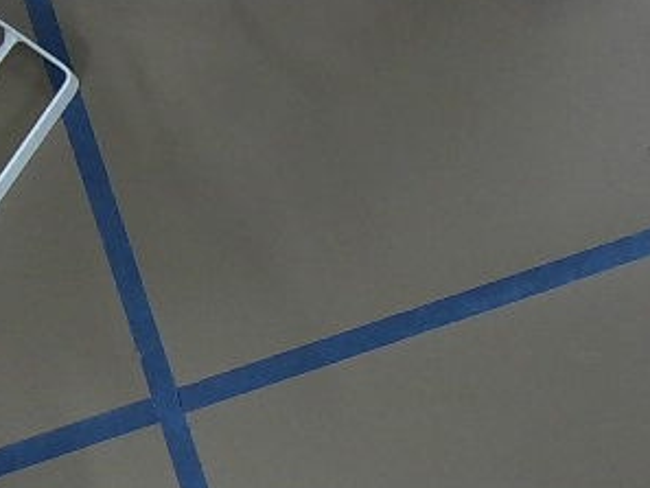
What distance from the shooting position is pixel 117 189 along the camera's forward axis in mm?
387

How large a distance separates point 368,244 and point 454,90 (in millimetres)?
68

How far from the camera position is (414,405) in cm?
38.6

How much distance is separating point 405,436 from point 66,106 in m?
0.18

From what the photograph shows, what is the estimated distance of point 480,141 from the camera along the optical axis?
39.2 centimetres

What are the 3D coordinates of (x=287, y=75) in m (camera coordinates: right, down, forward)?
(-0.014, -0.065, 0.391)

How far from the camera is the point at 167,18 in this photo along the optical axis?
1.283ft

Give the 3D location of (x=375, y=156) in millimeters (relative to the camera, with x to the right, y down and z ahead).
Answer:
(19, -34, 390)

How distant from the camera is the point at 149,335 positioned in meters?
0.38

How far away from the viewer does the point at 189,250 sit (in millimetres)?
386

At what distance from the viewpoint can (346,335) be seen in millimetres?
386

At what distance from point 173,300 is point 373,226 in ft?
0.27

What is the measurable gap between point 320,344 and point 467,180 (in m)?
0.08

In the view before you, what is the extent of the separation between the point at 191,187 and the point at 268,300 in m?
0.05

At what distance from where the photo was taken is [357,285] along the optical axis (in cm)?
38.7

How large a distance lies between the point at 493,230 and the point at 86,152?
159mm

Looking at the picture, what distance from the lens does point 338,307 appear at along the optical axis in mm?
387

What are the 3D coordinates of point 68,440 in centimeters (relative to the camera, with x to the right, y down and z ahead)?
(-9.6, 7.4, 38.1)
